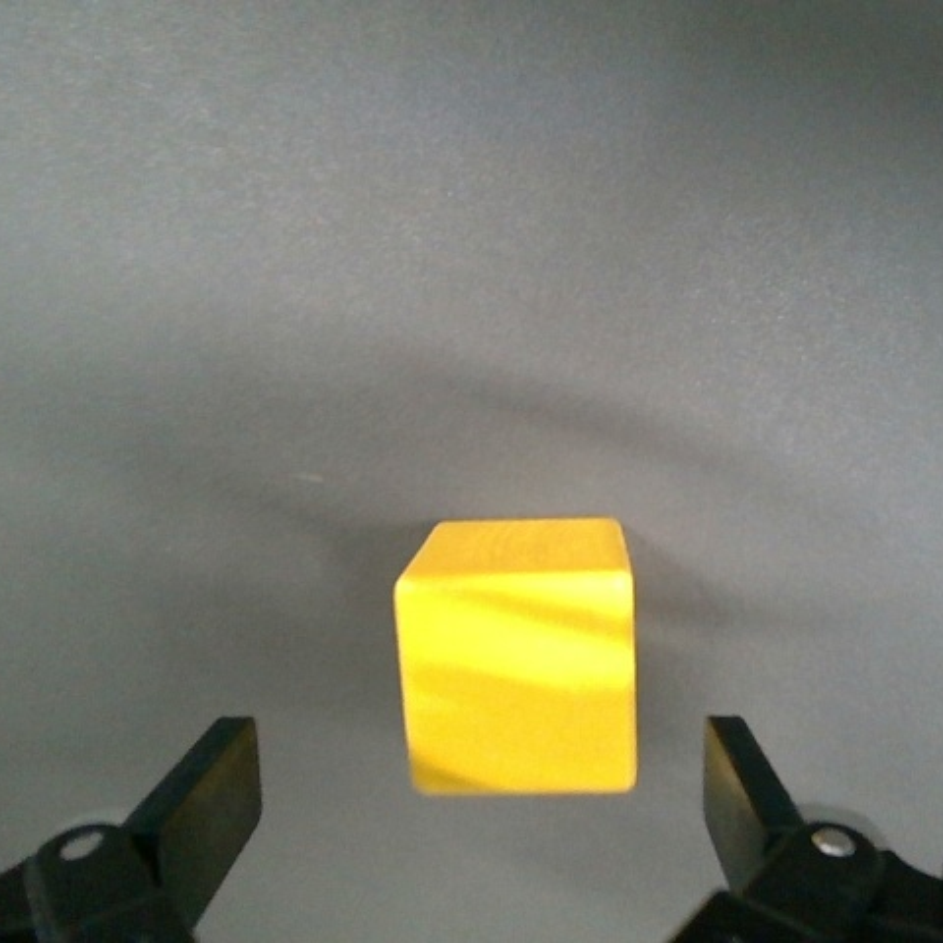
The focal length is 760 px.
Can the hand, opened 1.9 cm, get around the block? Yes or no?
no
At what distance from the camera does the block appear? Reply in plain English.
Roughly 15.6 cm.
